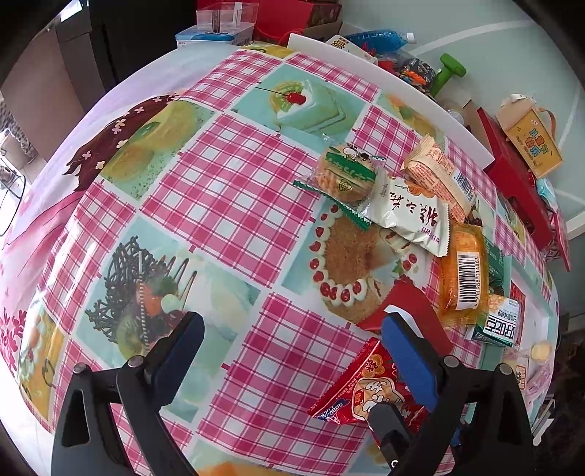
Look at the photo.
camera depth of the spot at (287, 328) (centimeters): 14.5
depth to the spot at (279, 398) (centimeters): 13.0
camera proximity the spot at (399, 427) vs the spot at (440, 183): spot at (399, 427)
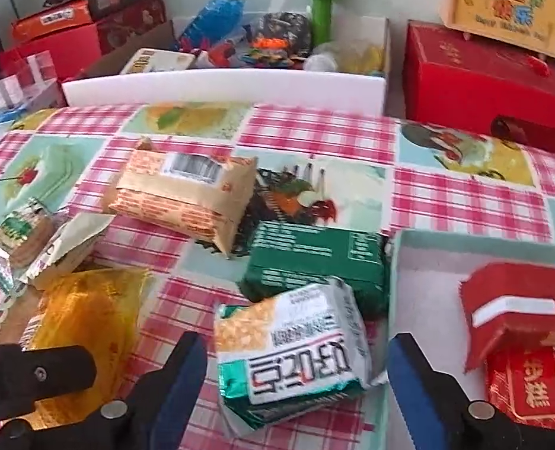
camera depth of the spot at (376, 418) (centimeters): 14.7
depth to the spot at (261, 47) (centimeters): 51.3
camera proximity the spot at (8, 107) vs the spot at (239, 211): spot at (239, 211)
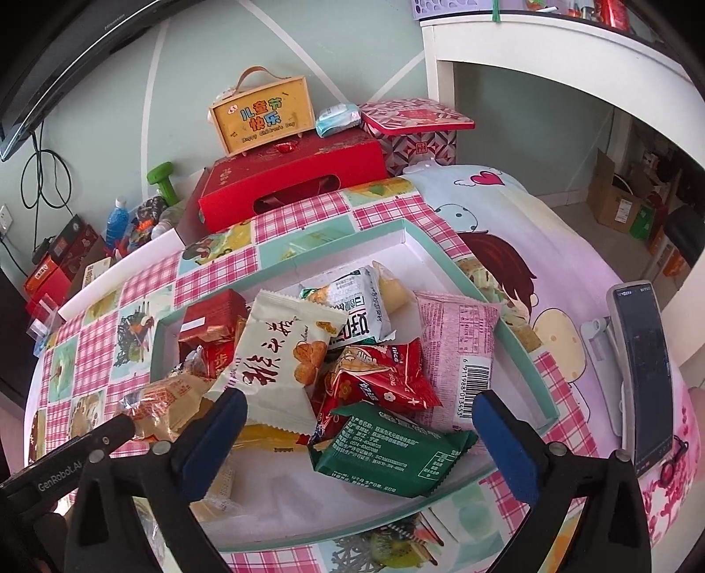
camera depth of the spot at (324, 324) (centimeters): 17.1
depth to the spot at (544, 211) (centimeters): 28.5
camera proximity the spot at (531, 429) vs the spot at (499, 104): spot at (531, 429)
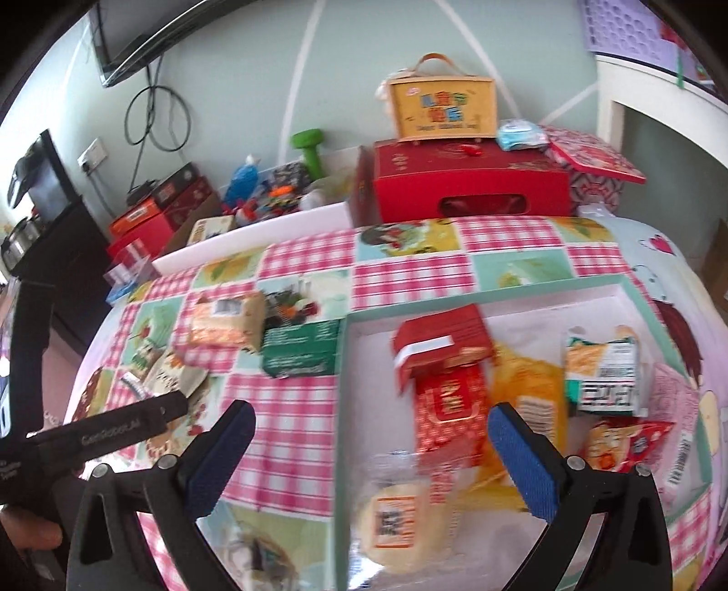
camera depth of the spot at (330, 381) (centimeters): 23.5
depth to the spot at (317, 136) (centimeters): 49.1
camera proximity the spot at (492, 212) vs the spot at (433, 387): spot at (433, 387)
